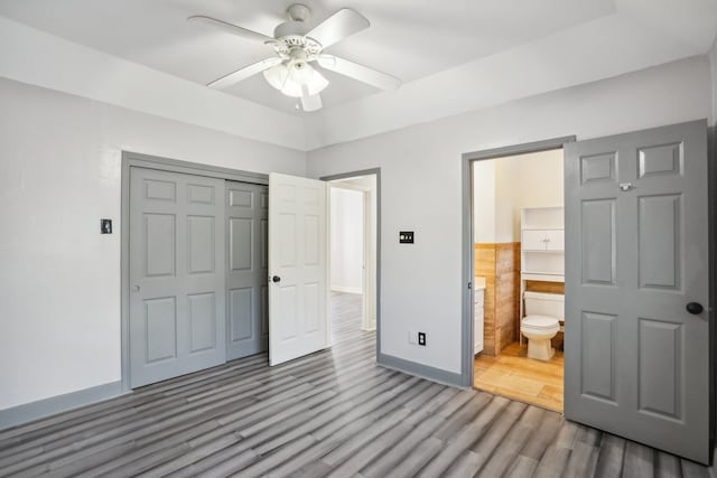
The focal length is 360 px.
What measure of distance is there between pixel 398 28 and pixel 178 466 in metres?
3.05

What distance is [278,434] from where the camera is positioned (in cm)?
246

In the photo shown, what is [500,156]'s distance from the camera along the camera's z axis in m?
3.04

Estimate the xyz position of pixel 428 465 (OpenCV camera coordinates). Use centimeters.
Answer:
(41, 134, 212)

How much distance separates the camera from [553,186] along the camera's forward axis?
454cm

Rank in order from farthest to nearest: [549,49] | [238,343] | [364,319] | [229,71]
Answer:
[364,319], [238,343], [229,71], [549,49]

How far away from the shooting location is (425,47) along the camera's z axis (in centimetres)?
264

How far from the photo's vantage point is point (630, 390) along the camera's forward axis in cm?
235

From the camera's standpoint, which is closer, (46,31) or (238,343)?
(46,31)

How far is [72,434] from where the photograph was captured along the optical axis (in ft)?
8.04

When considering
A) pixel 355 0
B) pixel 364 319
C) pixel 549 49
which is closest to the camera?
pixel 355 0

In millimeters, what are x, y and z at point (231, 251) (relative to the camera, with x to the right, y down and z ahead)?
(-1373, 133, 3879)

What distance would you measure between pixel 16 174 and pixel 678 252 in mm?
4438

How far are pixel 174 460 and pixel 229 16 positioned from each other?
9.05 ft

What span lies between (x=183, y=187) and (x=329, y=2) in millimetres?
2232

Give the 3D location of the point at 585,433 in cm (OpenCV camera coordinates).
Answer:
(155, 133, 245)

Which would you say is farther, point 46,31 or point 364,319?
point 364,319

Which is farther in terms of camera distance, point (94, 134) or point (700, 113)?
point (94, 134)

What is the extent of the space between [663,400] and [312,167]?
3876 mm

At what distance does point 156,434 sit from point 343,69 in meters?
2.74

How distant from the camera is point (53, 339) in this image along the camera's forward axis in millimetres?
2703

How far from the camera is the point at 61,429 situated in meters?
2.51

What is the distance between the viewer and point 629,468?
208 cm
